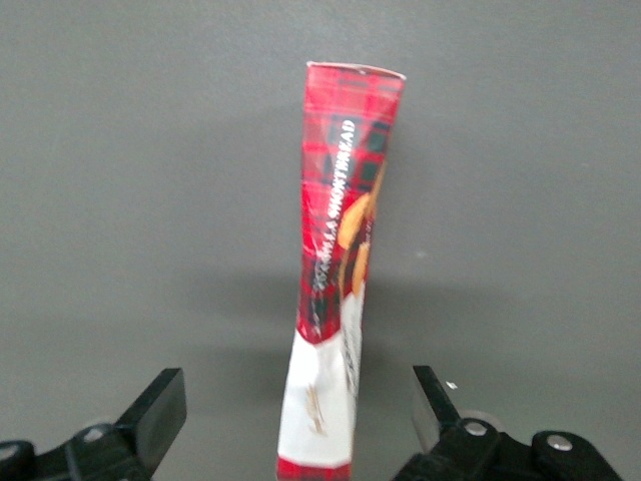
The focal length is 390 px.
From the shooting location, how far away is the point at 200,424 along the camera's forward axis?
0.323 metres

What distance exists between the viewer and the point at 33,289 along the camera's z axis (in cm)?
30.4

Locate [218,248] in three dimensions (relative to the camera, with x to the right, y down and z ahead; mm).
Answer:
(-78, 2, 289)

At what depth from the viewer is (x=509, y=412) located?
0.306 meters

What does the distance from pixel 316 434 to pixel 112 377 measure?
207 millimetres

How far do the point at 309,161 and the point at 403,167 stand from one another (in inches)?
4.69

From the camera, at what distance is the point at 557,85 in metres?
0.253

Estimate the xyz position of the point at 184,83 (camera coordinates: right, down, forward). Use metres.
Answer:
(-0.095, -0.111, 0.264)

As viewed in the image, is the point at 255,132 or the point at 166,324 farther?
the point at 166,324

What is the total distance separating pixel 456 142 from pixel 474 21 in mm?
76

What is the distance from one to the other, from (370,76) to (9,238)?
300mm

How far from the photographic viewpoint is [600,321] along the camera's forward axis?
11.27 inches

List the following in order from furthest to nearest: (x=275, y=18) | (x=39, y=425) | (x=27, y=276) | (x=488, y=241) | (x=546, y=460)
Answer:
1. (x=39, y=425)
2. (x=27, y=276)
3. (x=488, y=241)
4. (x=275, y=18)
5. (x=546, y=460)

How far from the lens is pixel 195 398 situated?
318 mm

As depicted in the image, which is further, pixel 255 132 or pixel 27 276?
pixel 27 276

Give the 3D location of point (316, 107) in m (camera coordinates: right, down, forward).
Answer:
(-0.003, -0.058, 0.163)

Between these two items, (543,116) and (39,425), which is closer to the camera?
(543,116)

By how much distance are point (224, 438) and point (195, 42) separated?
30.5 cm

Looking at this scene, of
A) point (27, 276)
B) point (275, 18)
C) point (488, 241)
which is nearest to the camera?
point (275, 18)

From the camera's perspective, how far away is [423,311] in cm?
29.2

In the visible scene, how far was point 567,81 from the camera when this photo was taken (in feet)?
0.826

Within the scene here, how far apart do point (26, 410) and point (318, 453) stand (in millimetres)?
282

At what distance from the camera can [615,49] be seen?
246mm
